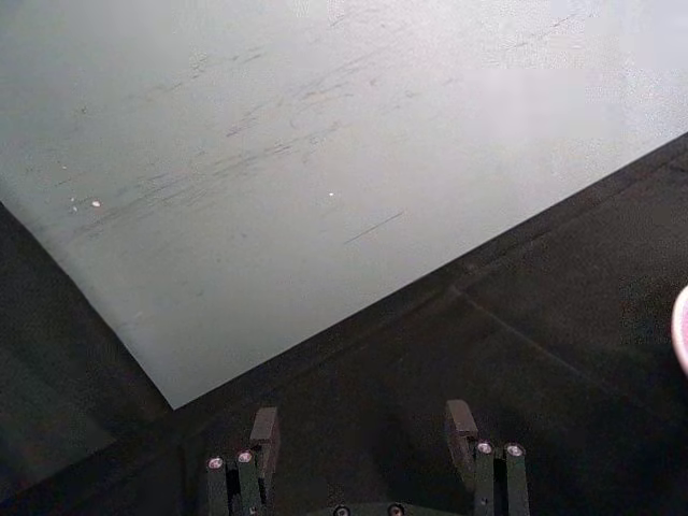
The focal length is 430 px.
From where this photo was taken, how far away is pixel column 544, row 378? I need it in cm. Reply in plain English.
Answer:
Pixel column 544, row 378 appears at a camera distance of 31.4 centimetres.
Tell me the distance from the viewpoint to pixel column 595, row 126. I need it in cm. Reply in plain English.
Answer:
The camera sees pixel column 595, row 126 at a depth of 87.0 centimetres.
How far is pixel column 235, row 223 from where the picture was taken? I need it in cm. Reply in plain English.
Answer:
Looking through the camera, pixel column 235, row 223 is about 67.7 centimetres away.
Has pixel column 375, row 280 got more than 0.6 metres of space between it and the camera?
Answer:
Yes
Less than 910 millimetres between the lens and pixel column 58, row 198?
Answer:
Yes
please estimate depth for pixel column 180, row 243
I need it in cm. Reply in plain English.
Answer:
The distance between the lens and pixel column 180, row 243 is 65.8 centimetres.
